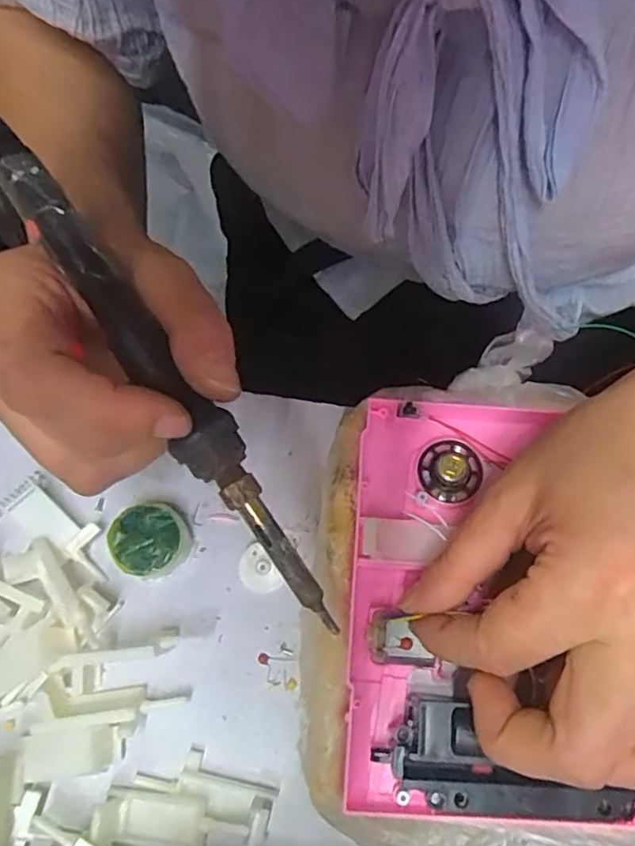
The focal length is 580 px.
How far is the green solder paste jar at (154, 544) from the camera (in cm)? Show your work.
Opposite edges: (105, 538), (192, 538)
Physical span ≈ 4.0 cm
Apparent span = 192 - 105 = 87 px
Distance from the camera = focal length * physical span / apparent span = 580 * 4.0 / 87 = 26.7 cm
